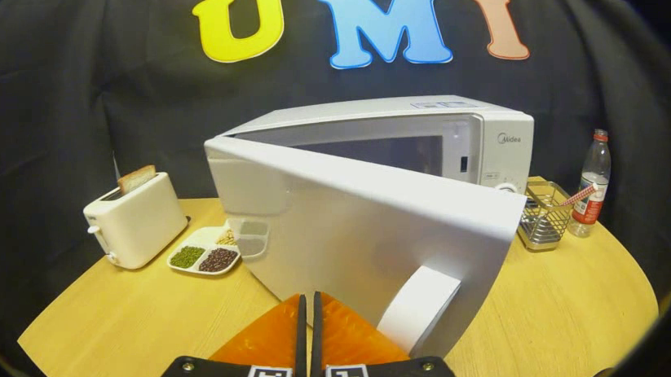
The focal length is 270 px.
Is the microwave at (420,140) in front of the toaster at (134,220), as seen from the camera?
yes

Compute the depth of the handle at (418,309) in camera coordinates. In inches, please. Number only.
4.0

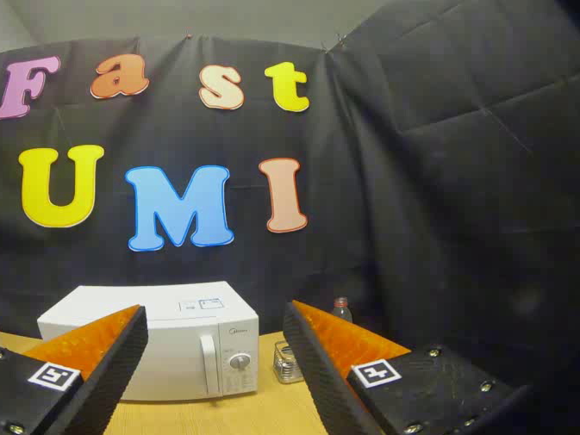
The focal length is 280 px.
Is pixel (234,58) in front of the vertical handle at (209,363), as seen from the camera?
no

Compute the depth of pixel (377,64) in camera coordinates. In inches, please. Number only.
35.5

